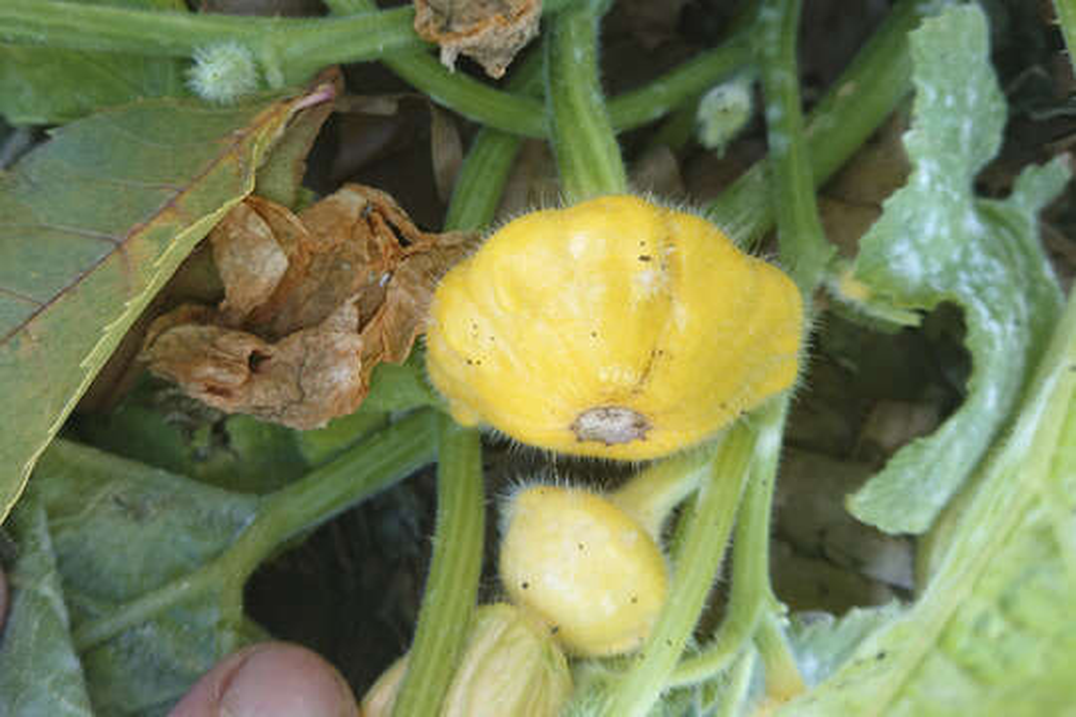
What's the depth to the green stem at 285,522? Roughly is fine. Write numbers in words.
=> twenty-six centimetres
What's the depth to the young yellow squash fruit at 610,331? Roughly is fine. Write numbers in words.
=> twenty-one centimetres
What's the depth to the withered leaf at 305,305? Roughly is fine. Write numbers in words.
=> twenty-four centimetres
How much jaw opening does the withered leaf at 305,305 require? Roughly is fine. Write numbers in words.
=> three centimetres
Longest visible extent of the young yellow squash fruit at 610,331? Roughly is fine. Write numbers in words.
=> five centimetres
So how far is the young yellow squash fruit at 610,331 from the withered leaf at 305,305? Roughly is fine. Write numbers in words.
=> five centimetres
